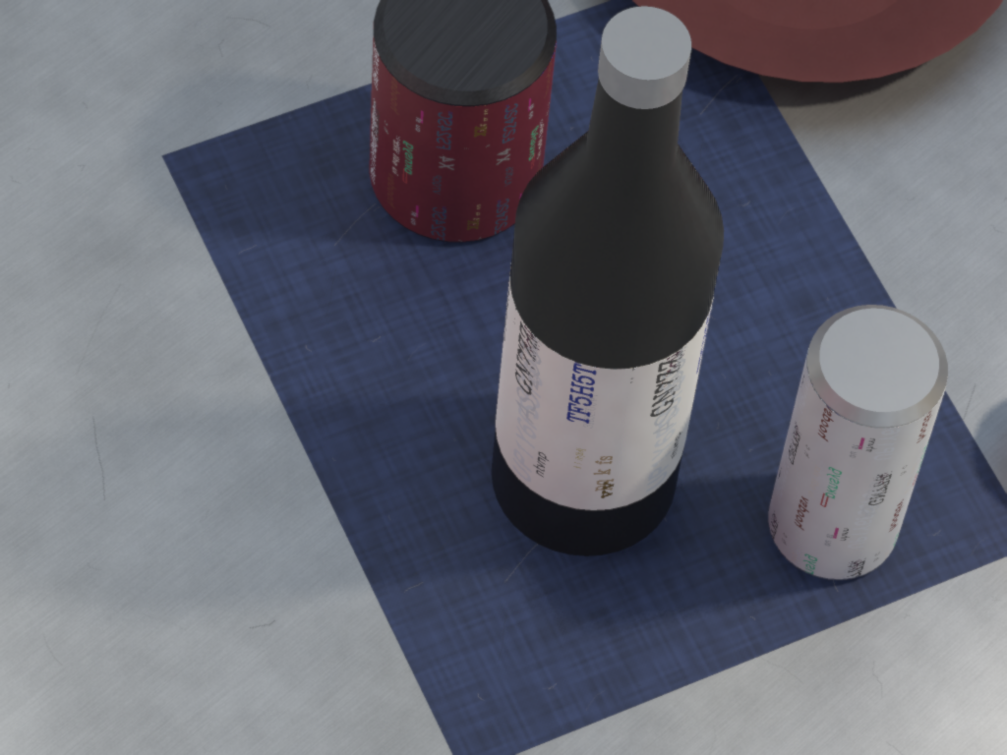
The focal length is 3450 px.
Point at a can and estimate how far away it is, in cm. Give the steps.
Location: (857, 440)
Opposite edges: (790, 425), (922, 459)
Span in pixels = √((922 - 790)² + (459 - 425)²) = 136 px
Real span ≈ 5.2 cm
Depth = focal length × real span / span in pixels = 3450 × 5.2 / 136 = 131.9 cm
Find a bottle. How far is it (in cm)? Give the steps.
Location: (608, 308)
Opposite edges: (511, 270), (713, 291)
Span in pixels = √((713 - 511)² + (291 - 270)²) = 203 px
Real span ≈ 7.4 cm
Depth = focal length × real span / span in pixels = 3450 × 7.4 / 203 = 125.8 cm
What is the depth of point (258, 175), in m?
1.474
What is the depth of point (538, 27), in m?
1.385
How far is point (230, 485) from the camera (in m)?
1.398
